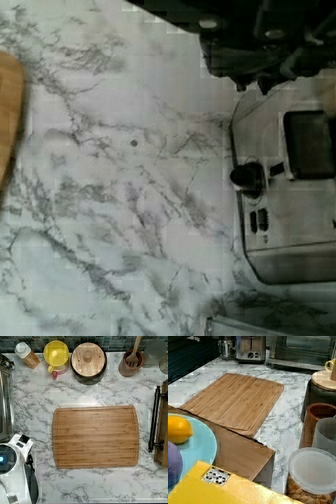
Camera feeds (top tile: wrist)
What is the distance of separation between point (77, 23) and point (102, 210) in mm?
168

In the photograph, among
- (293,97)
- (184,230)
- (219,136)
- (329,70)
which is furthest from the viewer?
(219,136)

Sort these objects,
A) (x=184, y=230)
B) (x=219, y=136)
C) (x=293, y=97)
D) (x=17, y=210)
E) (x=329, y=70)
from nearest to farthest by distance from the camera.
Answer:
1. (x=329, y=70)
2. (x=293, y=97)
3. (x=17, y=210)
4. (x=184, y=230)
5. (x=219, y=136)

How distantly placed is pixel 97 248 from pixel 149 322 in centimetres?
7.1

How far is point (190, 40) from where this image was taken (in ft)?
1.336

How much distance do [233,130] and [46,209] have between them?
0.167 meters

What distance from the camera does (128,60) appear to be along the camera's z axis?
0.388 meters

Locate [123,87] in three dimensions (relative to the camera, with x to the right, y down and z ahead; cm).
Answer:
(-3.9, -7.1, 38.1)

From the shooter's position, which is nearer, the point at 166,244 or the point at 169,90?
the point at 166,244

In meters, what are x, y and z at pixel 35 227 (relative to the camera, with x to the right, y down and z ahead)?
(-0.102, 0.046, 0.337)

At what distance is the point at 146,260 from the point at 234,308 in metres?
0.086

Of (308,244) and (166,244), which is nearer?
(308,244)

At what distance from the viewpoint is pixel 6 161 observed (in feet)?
1.066

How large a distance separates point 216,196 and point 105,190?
0.097 meters

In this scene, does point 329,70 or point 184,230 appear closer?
point 329,70

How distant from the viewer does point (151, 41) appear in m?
0.397

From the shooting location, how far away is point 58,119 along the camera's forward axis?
360mm

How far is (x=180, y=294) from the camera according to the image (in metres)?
0.354

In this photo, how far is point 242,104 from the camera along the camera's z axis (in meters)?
0.358

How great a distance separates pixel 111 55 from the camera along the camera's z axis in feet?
1.262

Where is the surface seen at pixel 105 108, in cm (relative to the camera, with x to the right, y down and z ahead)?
(-5.4, -5.1, 37.3)

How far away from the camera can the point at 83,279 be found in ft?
1.107

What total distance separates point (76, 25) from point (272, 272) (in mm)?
265
